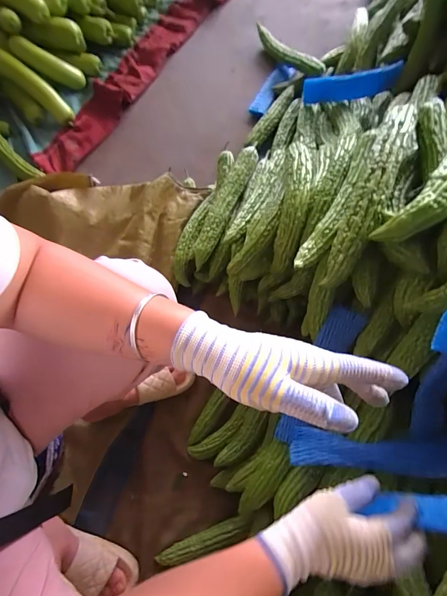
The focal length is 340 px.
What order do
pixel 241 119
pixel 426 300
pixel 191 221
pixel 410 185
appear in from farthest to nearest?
pixel 241 119
pixel 191 221
pixel 410 185
pixel 426 300

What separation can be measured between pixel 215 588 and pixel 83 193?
847 mm

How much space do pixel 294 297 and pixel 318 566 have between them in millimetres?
437

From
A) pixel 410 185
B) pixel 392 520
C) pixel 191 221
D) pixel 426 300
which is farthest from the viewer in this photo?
pixel 191 221

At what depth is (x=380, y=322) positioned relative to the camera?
53.1cm

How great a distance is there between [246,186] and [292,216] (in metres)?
0.25

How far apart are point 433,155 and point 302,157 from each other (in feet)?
0.65

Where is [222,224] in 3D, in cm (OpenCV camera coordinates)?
(-0.3, -15.4, 72.2)

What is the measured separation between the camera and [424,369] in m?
0.46

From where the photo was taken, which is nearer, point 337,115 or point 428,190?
point 428,190

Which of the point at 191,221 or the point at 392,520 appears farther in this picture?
the point at 191,221

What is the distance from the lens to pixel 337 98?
2.772 feet

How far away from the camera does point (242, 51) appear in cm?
109.3

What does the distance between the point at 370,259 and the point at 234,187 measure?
1.191 ft

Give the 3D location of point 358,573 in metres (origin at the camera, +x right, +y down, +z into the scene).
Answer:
(0.136, 0.277, 0.328)

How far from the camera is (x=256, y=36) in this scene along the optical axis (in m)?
1.14

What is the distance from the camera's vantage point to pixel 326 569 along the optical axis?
328 mm

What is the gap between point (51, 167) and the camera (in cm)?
94.8

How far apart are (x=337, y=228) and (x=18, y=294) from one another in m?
0.41

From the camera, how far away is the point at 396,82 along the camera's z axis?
0.84 m

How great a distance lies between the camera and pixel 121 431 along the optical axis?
2.264 ft

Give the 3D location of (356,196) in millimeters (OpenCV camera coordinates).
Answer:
(189, -144, 489)

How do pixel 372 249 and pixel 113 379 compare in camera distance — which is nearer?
pixel 113 379
